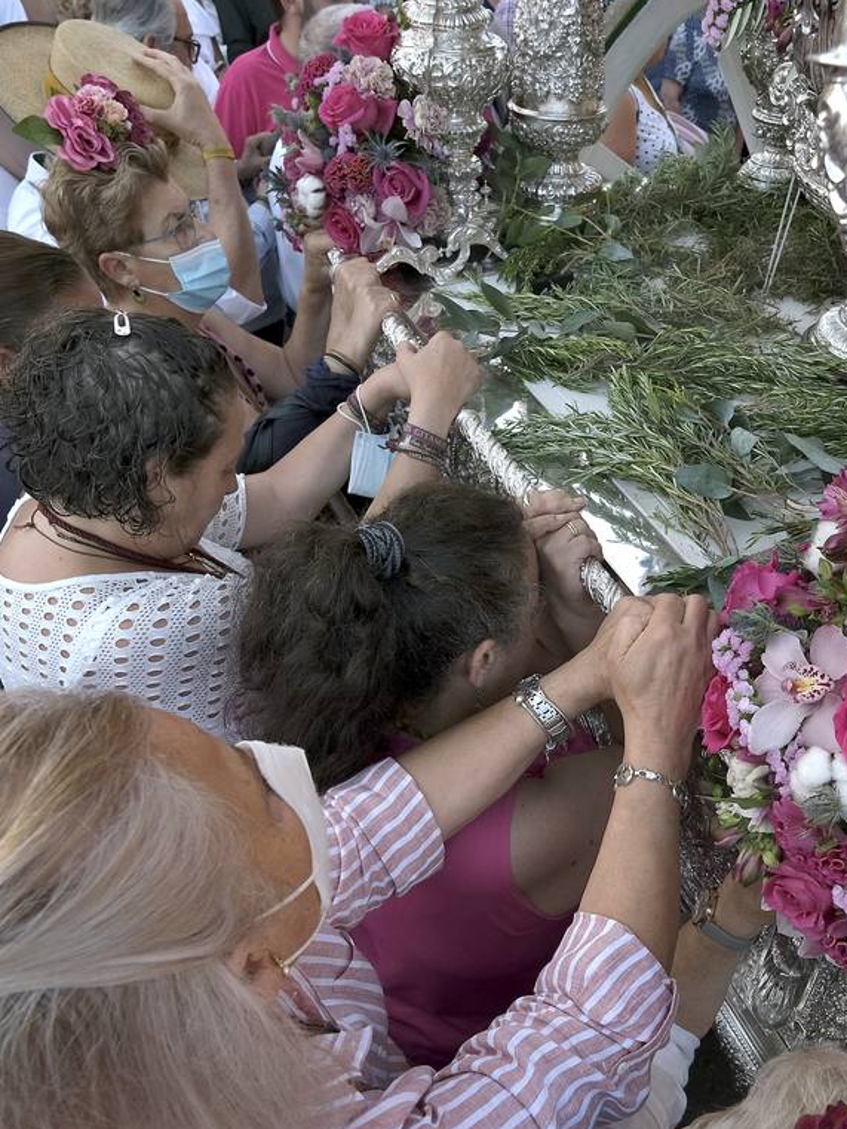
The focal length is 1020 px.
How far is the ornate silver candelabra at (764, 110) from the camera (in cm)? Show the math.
Endpoints: (762, 29), (767, 189)
Real size ≈ 32.3 cm
Size in the image = √((767 - 762)² + (189 - 29)²) = 160 px
Distance from the camera = focal length · real size / size in the image = 1020 · 32.3 / 160 = 205.9 cm
